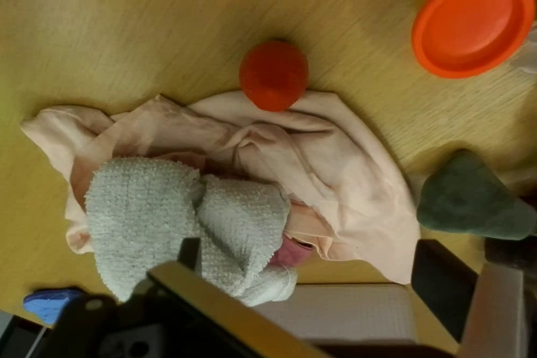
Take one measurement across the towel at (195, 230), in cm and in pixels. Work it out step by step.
Physical span ≈ 14.2 cm
Endpoints: (88, 227), (282, 234)
Apparent span = √((282 - 88)² + (234 - 227)²) = 194 px
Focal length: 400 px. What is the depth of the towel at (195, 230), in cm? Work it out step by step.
Depth = focal length · physical span / apparent span = 400 · 14.2 / 194 = 29.3 cm
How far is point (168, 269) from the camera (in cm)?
11.7
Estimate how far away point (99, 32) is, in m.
0.285
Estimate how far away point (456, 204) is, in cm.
30.3
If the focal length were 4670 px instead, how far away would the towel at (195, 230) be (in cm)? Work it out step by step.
Depth = focal length · physical span / apparent span = 4670 · 14.2 / 194 = 341.8 cm
